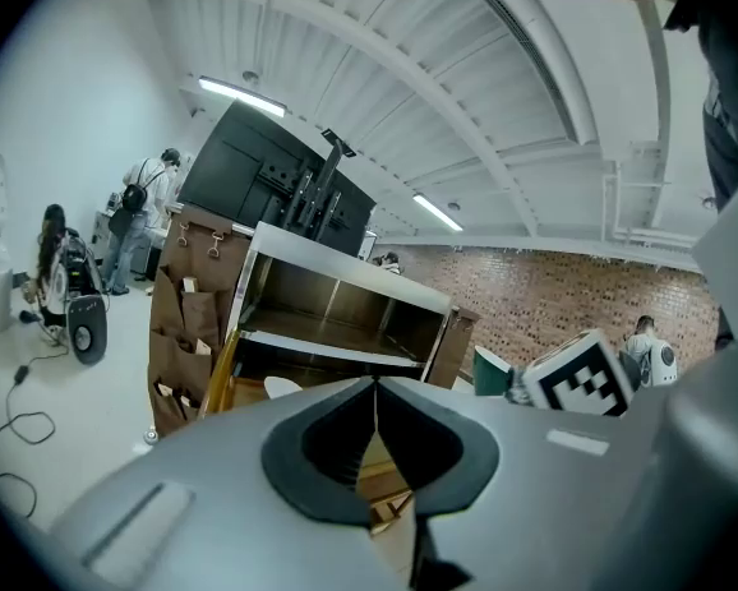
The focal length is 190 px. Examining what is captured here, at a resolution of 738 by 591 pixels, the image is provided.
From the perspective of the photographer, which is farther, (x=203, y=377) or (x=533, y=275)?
(x=533, y=275)

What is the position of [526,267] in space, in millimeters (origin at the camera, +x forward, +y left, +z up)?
(2655, -2640, 452)

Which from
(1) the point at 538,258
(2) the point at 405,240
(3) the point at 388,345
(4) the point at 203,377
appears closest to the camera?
(4) the point at 203,377

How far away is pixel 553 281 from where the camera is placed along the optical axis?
2262mm

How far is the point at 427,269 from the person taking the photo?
4457 mm

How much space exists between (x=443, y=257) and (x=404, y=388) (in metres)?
4.497

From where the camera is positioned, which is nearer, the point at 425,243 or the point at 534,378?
the point at 534,378

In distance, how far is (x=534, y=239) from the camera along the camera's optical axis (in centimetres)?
258.8

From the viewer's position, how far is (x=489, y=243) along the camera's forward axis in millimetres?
3293

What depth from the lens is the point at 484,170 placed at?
6.742 feet

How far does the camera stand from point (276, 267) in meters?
0.871

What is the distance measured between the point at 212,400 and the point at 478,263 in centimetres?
405.5

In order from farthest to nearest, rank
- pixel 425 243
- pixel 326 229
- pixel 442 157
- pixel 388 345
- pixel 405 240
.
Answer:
pixel 405 240 > pixel 425 243 > pixel 442 157 > pixel 326 229 > pixel 388 345

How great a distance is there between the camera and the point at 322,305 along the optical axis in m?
0.985

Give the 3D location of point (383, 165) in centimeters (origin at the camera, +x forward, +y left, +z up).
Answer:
(284.0, -23.5, 219.0)

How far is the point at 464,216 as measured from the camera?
138.58 inches

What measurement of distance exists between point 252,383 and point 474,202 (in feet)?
12.305

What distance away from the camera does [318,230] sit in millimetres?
1049

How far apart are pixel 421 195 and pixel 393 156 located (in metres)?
0.757

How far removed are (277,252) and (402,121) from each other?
241.8cm

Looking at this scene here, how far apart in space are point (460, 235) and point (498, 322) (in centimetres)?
207.6

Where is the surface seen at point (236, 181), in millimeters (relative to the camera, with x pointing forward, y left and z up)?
(737, 638, 537)

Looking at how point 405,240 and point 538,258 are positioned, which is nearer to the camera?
point 538,258
